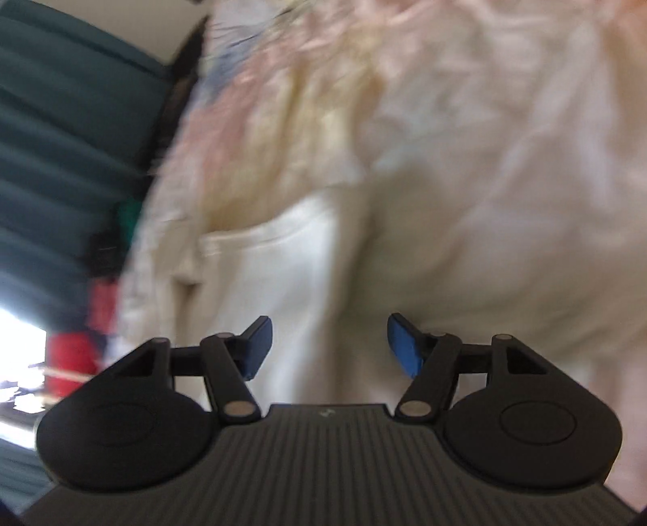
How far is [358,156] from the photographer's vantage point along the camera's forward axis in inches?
8.18

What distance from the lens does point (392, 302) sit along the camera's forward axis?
160 mm

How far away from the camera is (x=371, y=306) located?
167mm

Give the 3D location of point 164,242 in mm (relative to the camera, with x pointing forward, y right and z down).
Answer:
(447, -273, -21)

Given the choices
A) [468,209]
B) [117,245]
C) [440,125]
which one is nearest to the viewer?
[468,209]

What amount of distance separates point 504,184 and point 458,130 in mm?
47

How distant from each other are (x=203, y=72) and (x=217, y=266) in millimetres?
686

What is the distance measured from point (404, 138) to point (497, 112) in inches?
2.55

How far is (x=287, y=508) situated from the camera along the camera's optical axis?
0.03 m

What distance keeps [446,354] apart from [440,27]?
0.24 m

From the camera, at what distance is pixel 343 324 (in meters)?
0.17

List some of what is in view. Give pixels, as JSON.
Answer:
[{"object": "red cloth", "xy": [72, 359]}]

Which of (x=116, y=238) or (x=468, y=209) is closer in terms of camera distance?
(x=468, y=209)

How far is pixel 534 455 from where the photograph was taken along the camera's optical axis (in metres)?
0.04

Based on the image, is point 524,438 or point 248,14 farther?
point 248,14

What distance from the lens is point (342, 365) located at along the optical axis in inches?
5.90

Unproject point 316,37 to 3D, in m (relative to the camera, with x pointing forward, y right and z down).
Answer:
(0.329, -0.017, -0.293)

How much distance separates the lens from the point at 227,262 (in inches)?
10.87
